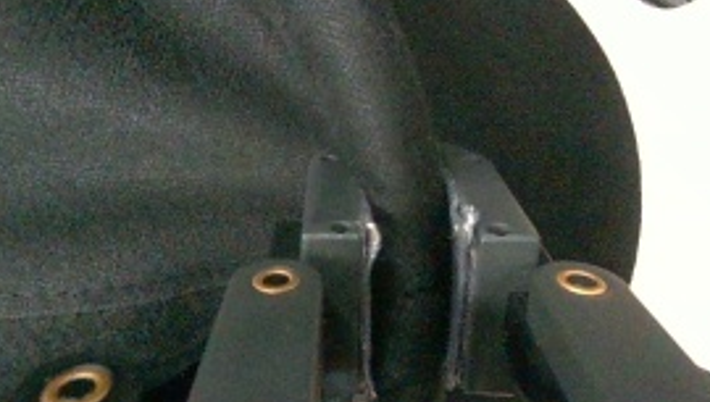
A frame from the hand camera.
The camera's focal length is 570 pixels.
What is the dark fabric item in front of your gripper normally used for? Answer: Wearing on the head
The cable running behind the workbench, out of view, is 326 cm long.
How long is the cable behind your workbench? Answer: 326 cm
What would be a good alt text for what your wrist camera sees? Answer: Two dark gripper fingers are positioned at a black cap against a pale background.
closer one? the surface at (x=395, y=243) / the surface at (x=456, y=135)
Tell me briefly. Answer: I'd say the surface at (x=395, y=243).
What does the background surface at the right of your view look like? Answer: Plain and white
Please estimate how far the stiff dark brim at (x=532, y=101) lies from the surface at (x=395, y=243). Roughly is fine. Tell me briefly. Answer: They're about 8 centimeters apart.
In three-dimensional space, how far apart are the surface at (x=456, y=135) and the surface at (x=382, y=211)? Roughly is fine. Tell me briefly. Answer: About 7 centimeters apart.
